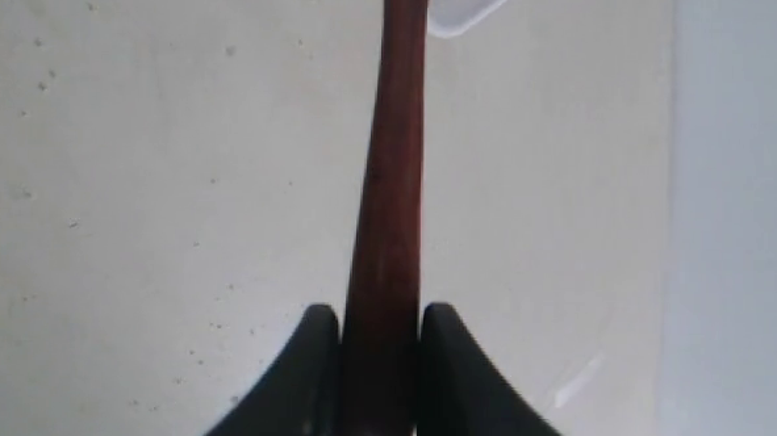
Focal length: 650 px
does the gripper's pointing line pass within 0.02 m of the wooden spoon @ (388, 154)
No.

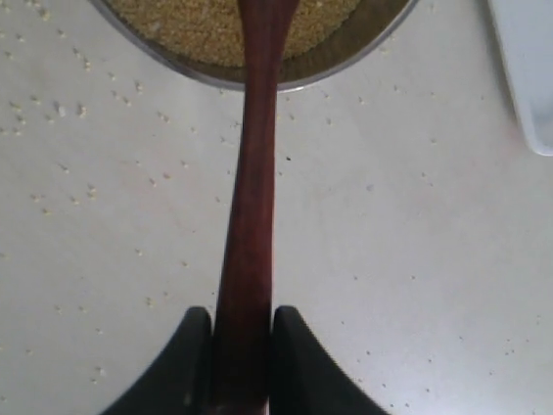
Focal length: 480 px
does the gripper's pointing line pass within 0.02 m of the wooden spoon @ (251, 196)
No.

